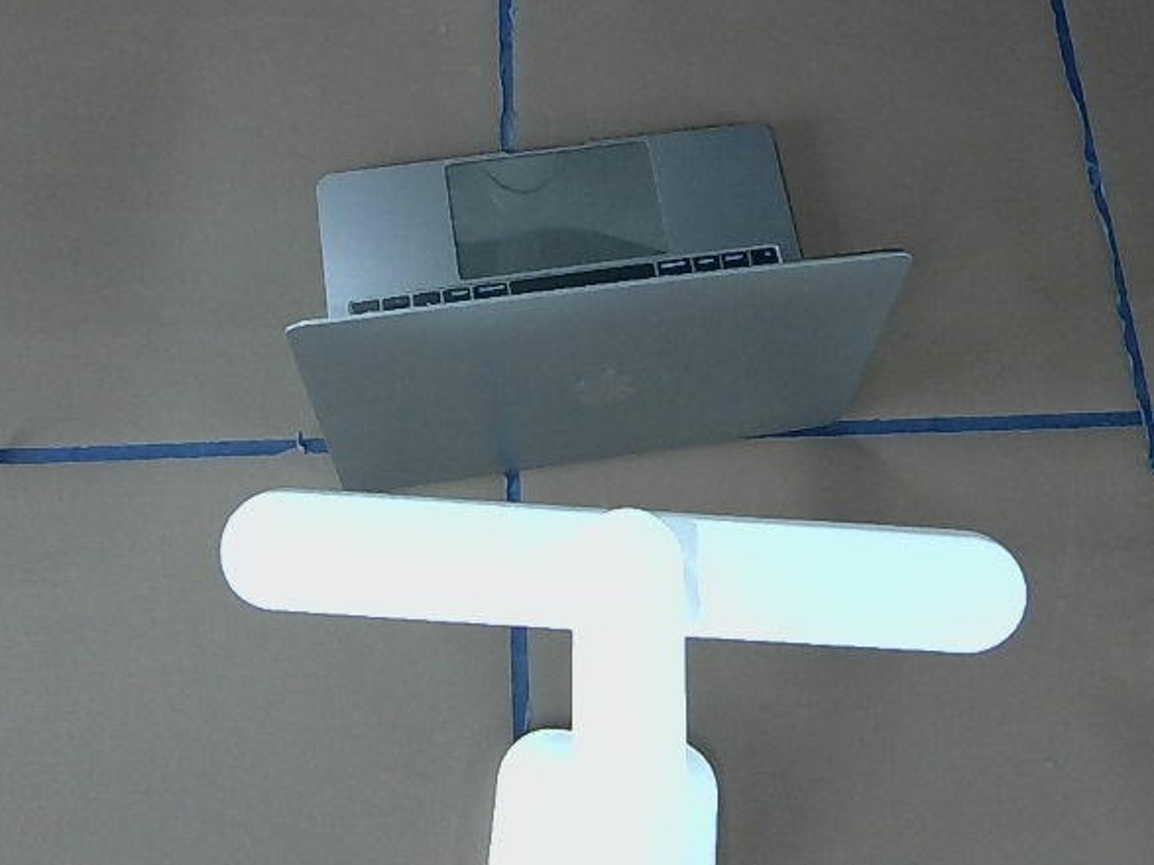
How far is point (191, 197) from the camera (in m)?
0.89
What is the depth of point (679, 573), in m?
0.47
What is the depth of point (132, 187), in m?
0.89
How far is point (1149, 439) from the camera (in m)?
0.85
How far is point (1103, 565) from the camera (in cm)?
81.6
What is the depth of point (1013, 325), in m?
0.88
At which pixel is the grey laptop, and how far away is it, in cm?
(518, 313), 65.2 cm
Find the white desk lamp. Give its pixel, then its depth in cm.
(602, 846), 42.3 cm
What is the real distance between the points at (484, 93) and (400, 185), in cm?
9.6
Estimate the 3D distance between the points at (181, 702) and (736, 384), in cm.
36.0
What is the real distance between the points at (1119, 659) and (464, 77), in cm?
55.6
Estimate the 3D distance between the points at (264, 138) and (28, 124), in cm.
15.9
